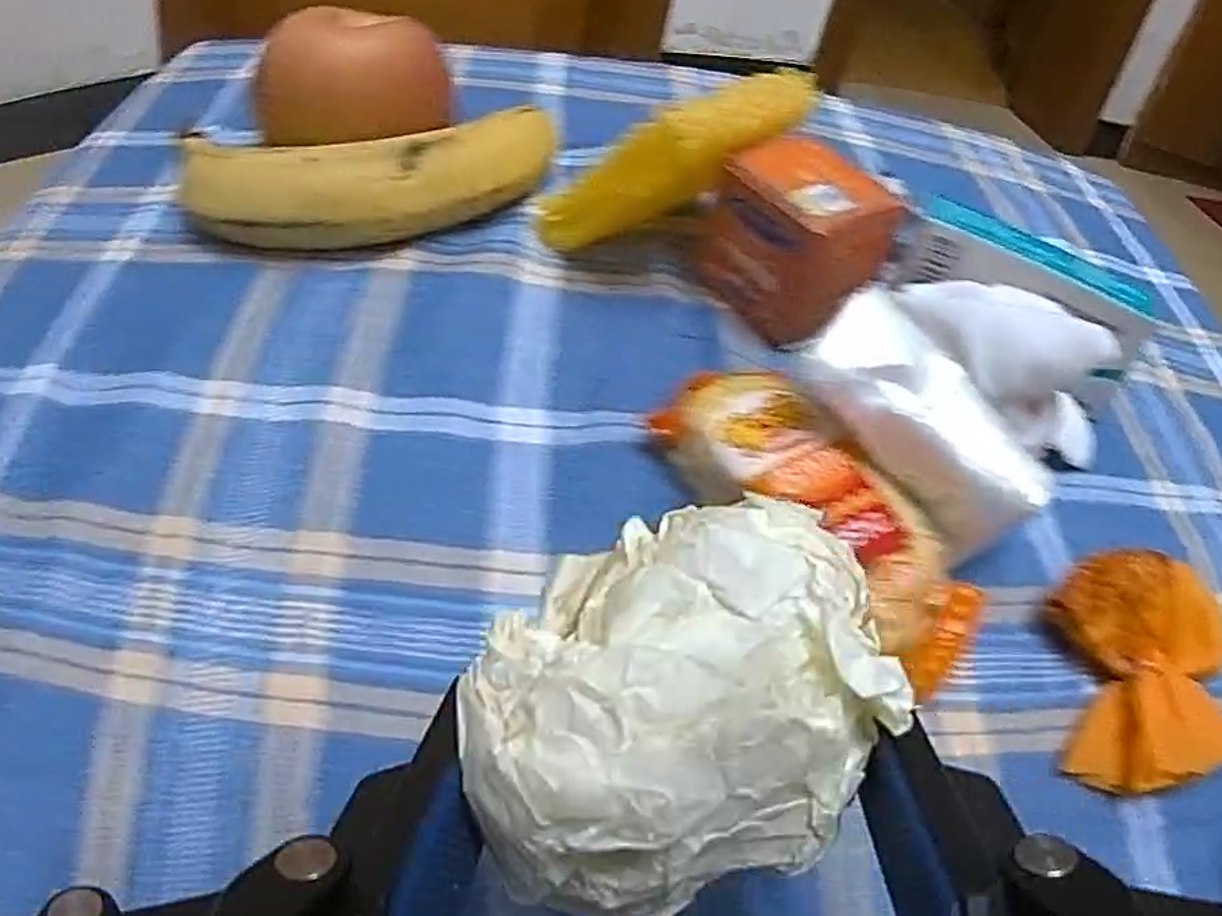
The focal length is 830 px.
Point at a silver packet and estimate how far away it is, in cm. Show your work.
Position in the image: (873, 368)
Opposite edges: (874, 463), (970, 381)
Apparent size = sqrt((970 - 874)^2 + (463 - 381)^2) = 126 px
True size: about 3.2 cm
Depth = focal length * true size / apparent size = 830 * 3.2 / 126 = 21.1 cm
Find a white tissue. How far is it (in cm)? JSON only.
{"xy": [685, 716], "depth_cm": 9.1}
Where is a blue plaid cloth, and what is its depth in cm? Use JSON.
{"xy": [173, 527], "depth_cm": 17.4}
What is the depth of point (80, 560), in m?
0.161
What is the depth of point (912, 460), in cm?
19.9
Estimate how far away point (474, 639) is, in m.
0.175
